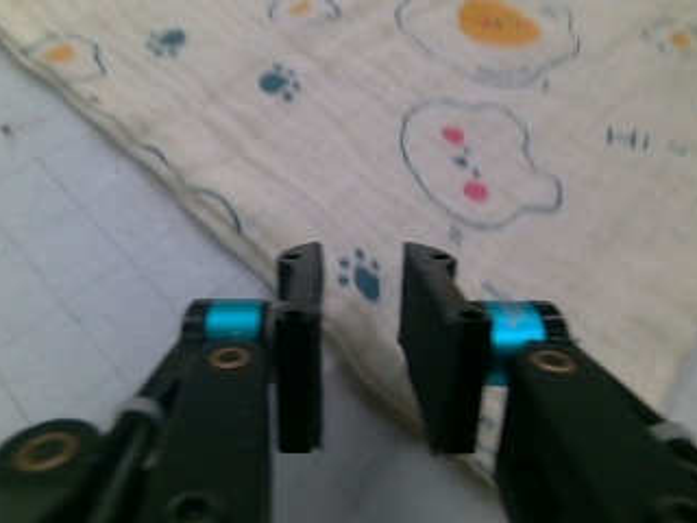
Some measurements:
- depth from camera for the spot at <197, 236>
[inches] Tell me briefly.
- The spot at <197, 236> appears at a camera distance of 5.0 in.
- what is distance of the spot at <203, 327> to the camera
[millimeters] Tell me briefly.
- Seen from the camera, the spot at <203, 327> lies at a depth of 77 mm.
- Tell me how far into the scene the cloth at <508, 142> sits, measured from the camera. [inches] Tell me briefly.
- The cloth at <508, 142> has a depth from the camera of 6.5 in.
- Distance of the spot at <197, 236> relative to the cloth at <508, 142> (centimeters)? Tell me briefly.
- As the crow flies, the cloth at <508, 142> to the spot at <197, 236> is 10.8 cm.
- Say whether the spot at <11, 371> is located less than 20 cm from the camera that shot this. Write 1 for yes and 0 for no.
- 1
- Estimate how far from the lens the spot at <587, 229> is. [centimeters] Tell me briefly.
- Looking through the camera, the spot at <587, 229> is about 14.8 cm away.
